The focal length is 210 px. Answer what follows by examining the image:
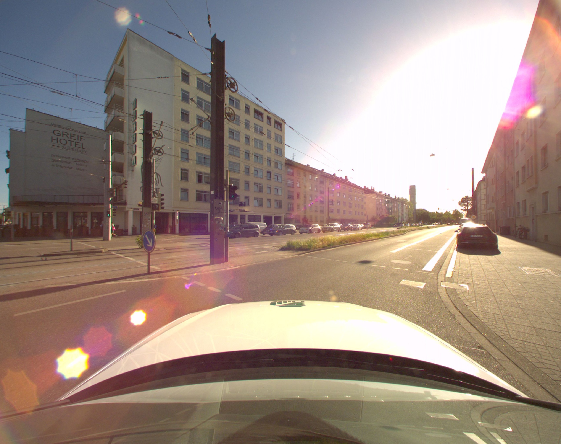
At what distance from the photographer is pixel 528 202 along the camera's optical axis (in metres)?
18.1

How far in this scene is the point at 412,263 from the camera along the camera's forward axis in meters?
7.83

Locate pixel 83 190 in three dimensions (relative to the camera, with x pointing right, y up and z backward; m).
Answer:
(-29.44, 4.40, -30.71)

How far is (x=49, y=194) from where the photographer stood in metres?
28.1

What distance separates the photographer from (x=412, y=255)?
982 centimetres

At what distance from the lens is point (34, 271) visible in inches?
251

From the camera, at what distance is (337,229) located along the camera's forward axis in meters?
38.8

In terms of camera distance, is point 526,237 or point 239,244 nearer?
point 239,244

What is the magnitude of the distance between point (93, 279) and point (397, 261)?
960 cm

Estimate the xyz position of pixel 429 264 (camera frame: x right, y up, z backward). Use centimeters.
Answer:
(535, -159, -771)

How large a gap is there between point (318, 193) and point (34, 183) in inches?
2051

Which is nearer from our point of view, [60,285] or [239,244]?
[60,285]

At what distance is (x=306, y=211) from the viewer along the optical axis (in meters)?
54.0

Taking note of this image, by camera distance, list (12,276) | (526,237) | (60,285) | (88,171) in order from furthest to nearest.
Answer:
(88,171) → (526,237) → (12,276) → (60,285)

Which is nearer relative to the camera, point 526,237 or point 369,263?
point 369,263

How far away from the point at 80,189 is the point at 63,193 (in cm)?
184

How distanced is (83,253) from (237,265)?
861 cm

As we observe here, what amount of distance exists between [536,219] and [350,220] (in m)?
58.7

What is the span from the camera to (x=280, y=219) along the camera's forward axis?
47909 mm

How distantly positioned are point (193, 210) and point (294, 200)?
2482cm

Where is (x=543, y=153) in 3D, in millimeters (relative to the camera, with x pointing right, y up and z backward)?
(18353, 4725, -14886)

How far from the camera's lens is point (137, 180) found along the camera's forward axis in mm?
25941

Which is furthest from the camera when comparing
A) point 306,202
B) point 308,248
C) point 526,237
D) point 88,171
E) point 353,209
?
point 353,209
